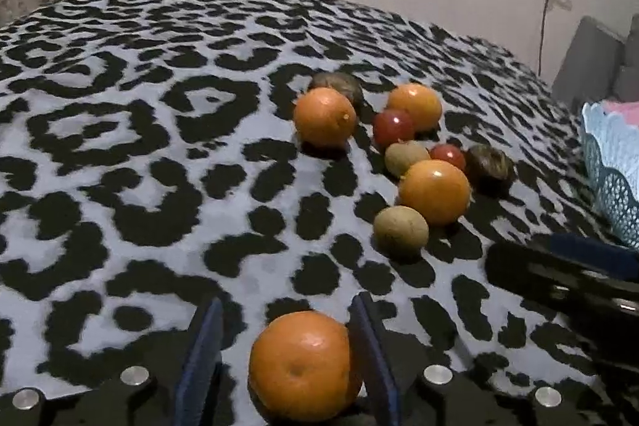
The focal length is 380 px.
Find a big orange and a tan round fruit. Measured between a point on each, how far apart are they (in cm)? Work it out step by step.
Big orange: pixel (411, 97), depth ≈ 26.0 cm
Tan round fruit: pixel (401, 156), depth ≈ 22.5 cm
Gap across the image ≈ 5.3 cm
Depth gap = 26.0 - 22.5 = 3.5 cm
Total distance = √(gap across the image² + depth gap²) = √(5.3² + 3.5²) = 6.4 cm
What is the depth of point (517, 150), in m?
0.294
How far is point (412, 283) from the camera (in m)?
0.179
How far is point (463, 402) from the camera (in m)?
0.064
